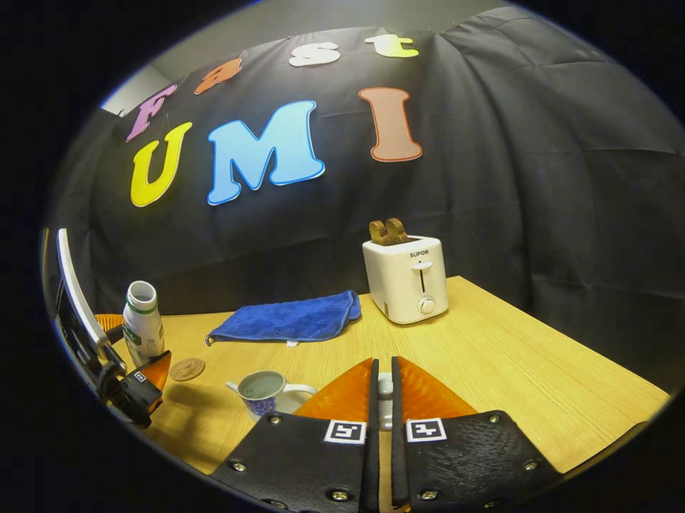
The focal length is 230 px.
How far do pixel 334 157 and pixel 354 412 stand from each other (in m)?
0.66

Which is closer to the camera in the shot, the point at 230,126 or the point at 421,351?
the point at 421,351

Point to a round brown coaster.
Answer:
[188,370]

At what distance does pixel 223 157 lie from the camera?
0.59 metres

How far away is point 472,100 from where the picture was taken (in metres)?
0.52

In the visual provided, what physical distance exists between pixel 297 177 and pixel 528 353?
67.8cm

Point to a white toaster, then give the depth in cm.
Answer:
[407,279], 38.8 cm

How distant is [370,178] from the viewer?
62.5cm

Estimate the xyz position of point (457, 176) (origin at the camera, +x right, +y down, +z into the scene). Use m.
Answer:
(0.352, -0.293, 0.612)

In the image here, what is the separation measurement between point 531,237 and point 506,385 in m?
0.48

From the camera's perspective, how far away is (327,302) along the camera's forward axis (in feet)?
1.79

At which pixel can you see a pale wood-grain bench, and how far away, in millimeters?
[526, 356], 194 millimeters

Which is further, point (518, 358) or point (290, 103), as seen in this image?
point (290, 103)

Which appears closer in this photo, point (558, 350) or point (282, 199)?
point (558, 350)

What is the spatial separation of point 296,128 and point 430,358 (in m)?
0.73

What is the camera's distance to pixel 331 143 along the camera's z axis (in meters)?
0.60

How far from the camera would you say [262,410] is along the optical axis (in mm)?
168

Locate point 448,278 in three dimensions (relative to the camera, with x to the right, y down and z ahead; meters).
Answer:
(0.312, 0.075, 0.620)

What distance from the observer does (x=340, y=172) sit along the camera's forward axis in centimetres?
61.3

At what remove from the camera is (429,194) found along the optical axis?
63.9cm

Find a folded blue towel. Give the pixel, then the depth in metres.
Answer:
(287,318), 0.483 metres

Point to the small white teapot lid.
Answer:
(384, 388)
